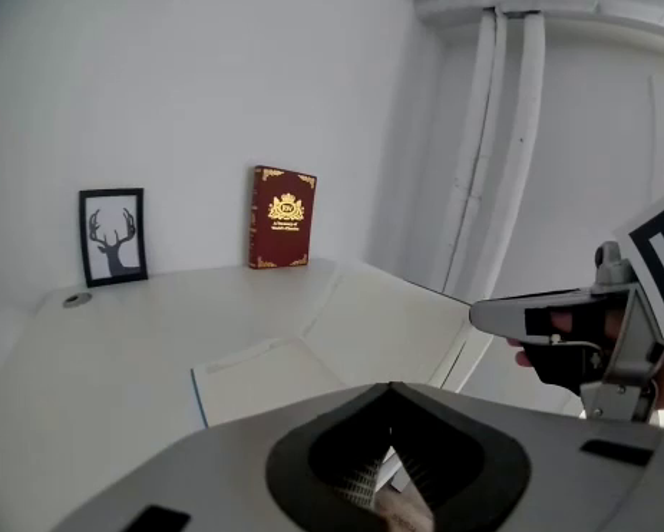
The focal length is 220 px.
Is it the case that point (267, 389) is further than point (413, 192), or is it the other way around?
point (413, 192)

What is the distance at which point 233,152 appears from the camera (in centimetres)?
51.9

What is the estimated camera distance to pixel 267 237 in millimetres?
604

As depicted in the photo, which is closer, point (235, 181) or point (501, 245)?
point (235, 181)

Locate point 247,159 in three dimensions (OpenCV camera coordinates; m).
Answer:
(-0.231, -0.277, 0.546)

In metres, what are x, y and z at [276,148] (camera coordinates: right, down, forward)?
(-0.167, -0.328, 0.580)

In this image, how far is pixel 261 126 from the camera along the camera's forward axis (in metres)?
0.535

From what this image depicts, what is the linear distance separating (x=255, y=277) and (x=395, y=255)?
0.727 m

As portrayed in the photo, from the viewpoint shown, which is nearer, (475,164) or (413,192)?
(475,164)

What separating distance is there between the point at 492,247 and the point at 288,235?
689 mm

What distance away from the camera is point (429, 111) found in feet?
2.933

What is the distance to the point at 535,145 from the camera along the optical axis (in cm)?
57.5

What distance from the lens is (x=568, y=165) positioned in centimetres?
48.6

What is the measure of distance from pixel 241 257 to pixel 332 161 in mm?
417

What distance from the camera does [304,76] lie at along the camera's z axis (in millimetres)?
537

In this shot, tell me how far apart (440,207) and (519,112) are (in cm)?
53.7

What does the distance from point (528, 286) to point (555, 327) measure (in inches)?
33.85

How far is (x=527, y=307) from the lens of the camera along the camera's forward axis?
106 mm

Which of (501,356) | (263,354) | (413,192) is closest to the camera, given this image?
(263,354)

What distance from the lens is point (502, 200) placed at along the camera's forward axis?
58.3 centimetres

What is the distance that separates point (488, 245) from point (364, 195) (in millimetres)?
509

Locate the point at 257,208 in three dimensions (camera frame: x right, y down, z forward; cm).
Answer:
(-19.8, -14.9, 56.6)

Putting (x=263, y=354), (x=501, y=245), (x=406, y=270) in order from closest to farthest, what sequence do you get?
(x=263, y=354) < (x=501, y=245) < (x=406, y=270)
